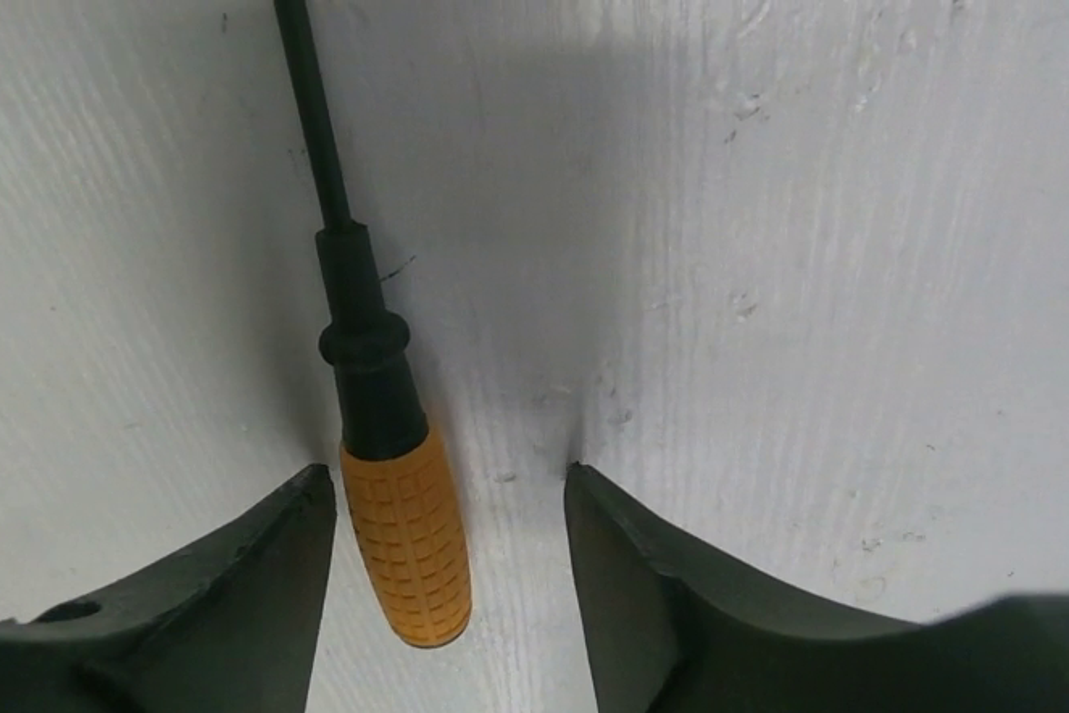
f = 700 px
Q1. A crop window starts centred on the image; to move it farther from the black shaft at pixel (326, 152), should it slide left or right?
A1. right

Q2. Suppose the black shaft gets flicked horizontally so it leaves the picture as soon as possible. Does it go left or right?
A2. left

